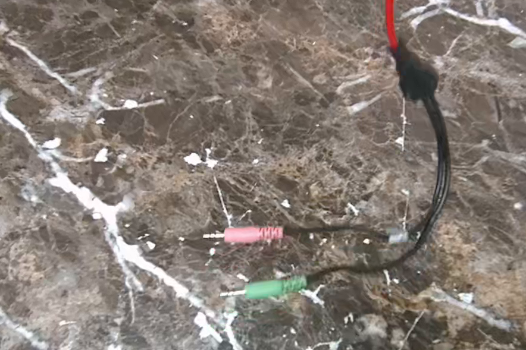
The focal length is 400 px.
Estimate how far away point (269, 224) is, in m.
0.237
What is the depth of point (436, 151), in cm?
23.9
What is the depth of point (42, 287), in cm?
24.2
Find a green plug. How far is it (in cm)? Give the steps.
Location: (260, 290)
Edge pixels: (245, 291), (306, 284)
Size in pixels = √((306 − 245)² + (291 − 284)²) = 61 px
Real size ≈ 3.5 cm
Distance from the camera = focal length × real size ÷ size in pixels = 400 × 3.5 ÷ 61 = 23.0 cm
